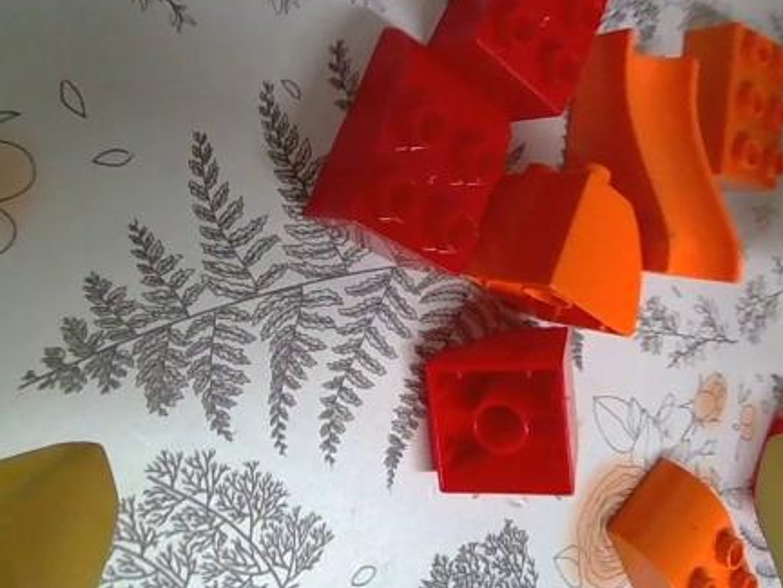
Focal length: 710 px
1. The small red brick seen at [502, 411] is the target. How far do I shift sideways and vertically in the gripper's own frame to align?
Right by 1.6 cm, then down by 4.3 cm
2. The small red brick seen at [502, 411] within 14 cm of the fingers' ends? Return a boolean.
True
